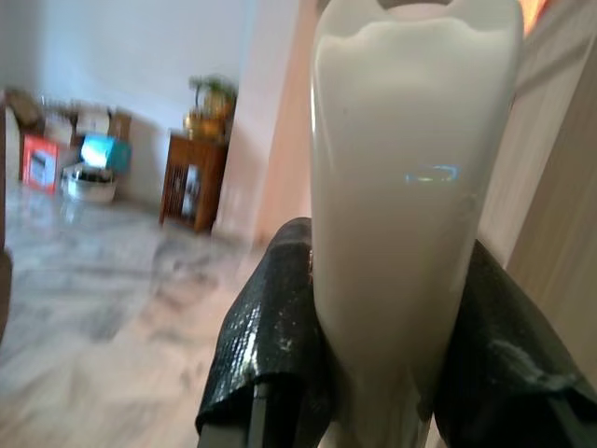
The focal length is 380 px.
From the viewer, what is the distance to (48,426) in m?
0.95

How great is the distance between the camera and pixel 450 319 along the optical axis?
5.8cm

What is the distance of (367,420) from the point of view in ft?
0.21

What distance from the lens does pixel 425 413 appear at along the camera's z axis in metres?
0.07

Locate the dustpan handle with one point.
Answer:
(410, 168)

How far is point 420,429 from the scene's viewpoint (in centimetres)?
6.6

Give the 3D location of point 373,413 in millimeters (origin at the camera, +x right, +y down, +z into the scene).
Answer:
(12, 32, 62)

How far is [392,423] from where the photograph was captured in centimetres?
6.4

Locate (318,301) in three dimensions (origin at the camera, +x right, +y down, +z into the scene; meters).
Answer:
(0.003, 0.013, 0.059)

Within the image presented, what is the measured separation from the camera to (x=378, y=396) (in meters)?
0.06

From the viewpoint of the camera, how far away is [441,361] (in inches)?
2.38
